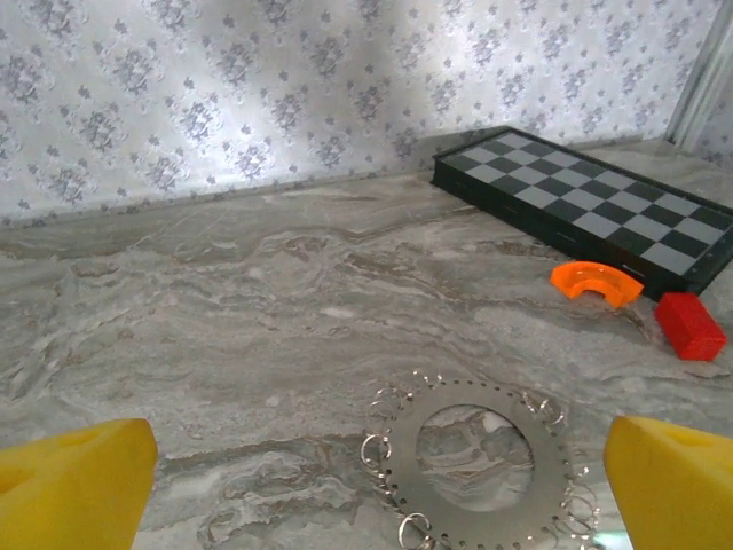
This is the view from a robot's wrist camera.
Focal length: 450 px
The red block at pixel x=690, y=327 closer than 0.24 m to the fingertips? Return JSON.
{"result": false}
